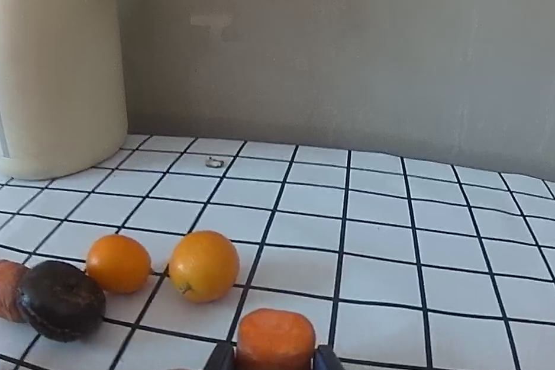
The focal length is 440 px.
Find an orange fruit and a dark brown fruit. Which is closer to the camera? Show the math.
Orange fruit: pixel (203, 261), depth ≈ 20.8 cm
Dark brown fruit: pixel (59, 298), depth ≈ 18.1 cm
Comparison: 18.1 < 20.8
Closer to the camera: dark brown fruit
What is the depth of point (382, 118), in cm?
38.5
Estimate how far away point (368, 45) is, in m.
0.35
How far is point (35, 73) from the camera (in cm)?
27.9
